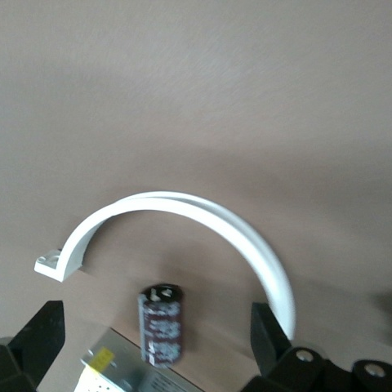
> Please tell me the depth of the capacitor seen at (x=162, y=323) as seen from the camera.
1: 78.8 centimetres 2: 20.3 centimetres 3: 40.0 centimetres 4: 155.2 centimetres
2
> Tell me if the capacitor seen at (x=162, y=323) would slide into a 6 centimetres opening without touching the sides.
1: No 2: Yes
2
> how long the capacitor seen at (x=162, y=323) is?
1: 5.4 centimetres 2: 22.7 centimetres 3: 2.6 centimetres 4: 11.0 centimetres
1
